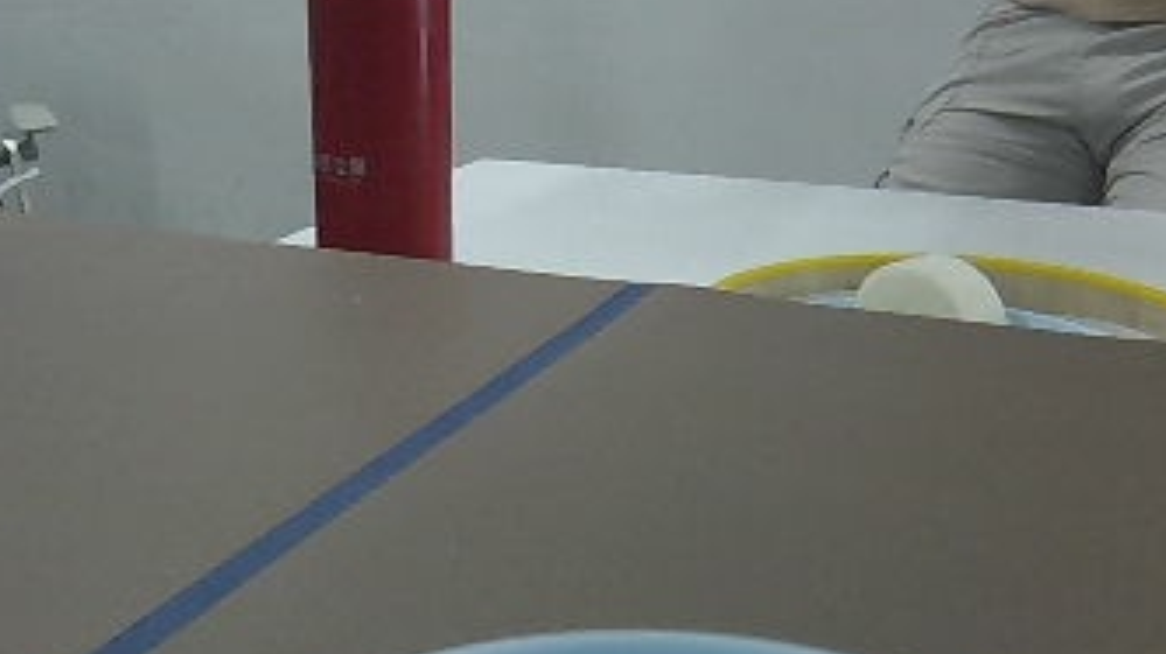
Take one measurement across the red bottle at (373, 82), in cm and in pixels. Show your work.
Actual size ≈ 6.1 cm
Endpoints: (313, 82), (449, 82)
Size in the image = 449 − 313 = 136 px
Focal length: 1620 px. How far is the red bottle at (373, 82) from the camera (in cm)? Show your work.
Distance = focal length × actual size / size in the image = 1620 × 6.1 / 136 = 72.7 cm
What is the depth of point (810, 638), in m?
0.33
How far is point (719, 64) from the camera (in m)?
2.47
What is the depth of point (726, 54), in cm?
246.4
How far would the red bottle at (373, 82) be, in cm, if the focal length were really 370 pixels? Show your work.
Distance = focal length × actual size / size in the image = 370 × 6.1 / 136 = 16.6 cm
